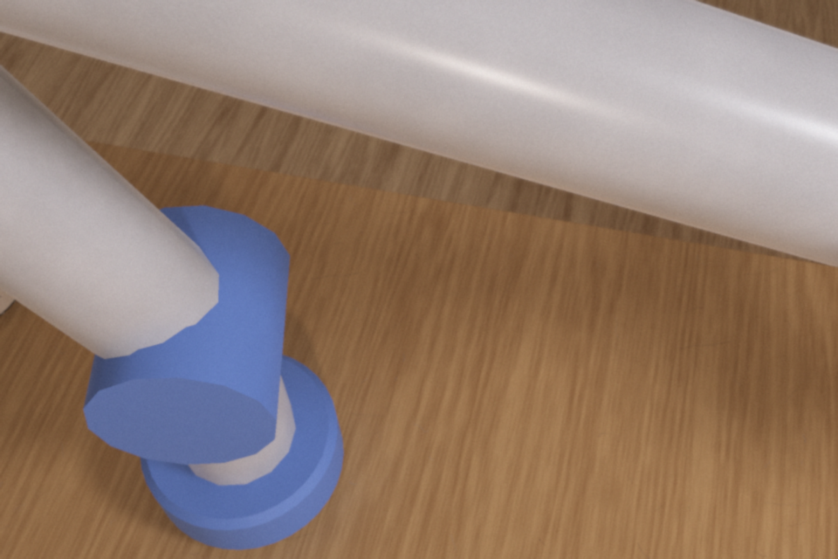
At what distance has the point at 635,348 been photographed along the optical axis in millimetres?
541

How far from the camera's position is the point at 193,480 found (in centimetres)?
46.9

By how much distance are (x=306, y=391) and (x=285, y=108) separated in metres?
0.270

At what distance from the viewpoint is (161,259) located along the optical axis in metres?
0.354

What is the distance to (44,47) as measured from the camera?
6.660 ft

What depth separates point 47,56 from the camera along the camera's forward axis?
201.3 cm

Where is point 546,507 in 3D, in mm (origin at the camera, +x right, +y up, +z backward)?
(66, -117, -488)

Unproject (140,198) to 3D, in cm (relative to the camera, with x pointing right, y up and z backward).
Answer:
(-10.4, 3.0, -35.6)

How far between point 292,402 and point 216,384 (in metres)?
0.134

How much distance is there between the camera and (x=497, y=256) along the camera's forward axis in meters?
0.583

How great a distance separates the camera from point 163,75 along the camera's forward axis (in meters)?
0.243

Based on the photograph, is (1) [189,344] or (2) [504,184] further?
(2) [504,184]

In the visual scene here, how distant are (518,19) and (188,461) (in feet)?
0.871

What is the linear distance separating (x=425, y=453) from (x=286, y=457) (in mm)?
78

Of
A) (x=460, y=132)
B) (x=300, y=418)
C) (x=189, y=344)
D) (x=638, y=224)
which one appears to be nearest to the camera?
(x=460, y=132)

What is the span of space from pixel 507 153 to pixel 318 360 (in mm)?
321

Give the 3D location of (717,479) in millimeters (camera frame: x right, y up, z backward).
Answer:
(155, -104, -493)

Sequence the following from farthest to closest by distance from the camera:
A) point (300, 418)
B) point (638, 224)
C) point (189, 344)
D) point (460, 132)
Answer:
point (638, 224) > point (300, 418) > point (189, 344) > point (460, 132)

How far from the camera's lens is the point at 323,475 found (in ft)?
1.547

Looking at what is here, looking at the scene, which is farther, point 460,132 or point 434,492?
point 434,492

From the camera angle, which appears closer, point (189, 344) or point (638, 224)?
point (189, 344)

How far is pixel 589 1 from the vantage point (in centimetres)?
23.4

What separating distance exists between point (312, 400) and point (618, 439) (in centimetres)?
16.4
